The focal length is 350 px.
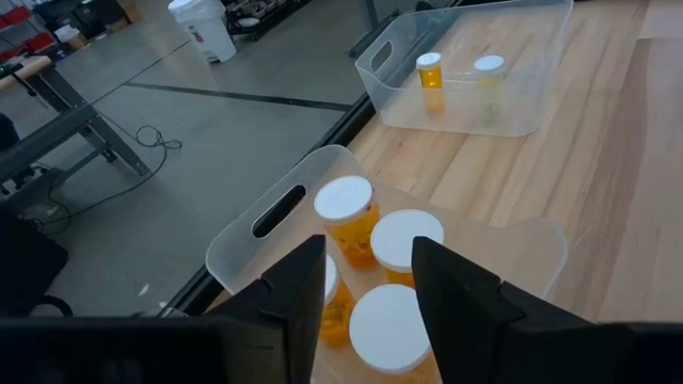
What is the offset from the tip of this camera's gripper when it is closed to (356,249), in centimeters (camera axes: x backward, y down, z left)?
(-17.0, 2.4, -0.1)

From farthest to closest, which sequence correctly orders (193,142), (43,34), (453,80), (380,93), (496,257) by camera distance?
(43,34) > (193,142) > (453,80) > (380,93) > (496,257)

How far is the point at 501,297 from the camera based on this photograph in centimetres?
6.7

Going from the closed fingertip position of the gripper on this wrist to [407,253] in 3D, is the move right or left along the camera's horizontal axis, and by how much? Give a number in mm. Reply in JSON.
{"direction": "right", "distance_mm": 29}

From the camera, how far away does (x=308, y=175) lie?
0.303 metres

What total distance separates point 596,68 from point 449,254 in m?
0.418

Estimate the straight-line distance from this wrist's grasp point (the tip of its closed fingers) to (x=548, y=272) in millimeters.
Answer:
200

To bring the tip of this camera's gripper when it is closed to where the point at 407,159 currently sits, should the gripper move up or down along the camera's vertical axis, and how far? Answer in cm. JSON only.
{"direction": "up", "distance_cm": 5.8}

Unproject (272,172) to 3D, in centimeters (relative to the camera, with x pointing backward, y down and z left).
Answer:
(-198.1, -13.3, 40.6)

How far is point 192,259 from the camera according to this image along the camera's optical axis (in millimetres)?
1651

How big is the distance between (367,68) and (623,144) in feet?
0.873

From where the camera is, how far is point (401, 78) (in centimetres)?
47.4

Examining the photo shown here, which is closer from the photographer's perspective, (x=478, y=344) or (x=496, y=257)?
(x=478, y=344)

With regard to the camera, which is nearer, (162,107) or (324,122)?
(324,122)

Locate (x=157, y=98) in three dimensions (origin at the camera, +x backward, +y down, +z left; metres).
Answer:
(-3.459, -0.977, 1.879)

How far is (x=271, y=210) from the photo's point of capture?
31.1cm

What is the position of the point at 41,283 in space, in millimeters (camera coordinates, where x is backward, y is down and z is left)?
(-1649, 424, 1461)

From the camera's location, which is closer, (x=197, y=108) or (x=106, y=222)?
(x=106, y=222)

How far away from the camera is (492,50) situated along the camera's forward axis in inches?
18.70

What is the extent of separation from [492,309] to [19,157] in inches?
99.89

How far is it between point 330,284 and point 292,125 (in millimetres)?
2171

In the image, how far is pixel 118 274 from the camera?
1725 mm

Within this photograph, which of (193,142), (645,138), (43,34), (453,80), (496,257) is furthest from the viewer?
(43,34)

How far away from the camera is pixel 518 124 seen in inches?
13.46

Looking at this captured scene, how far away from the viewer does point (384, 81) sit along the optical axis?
446mm

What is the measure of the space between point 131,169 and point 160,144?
28.9cm

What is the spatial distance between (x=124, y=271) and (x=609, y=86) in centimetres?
202.1
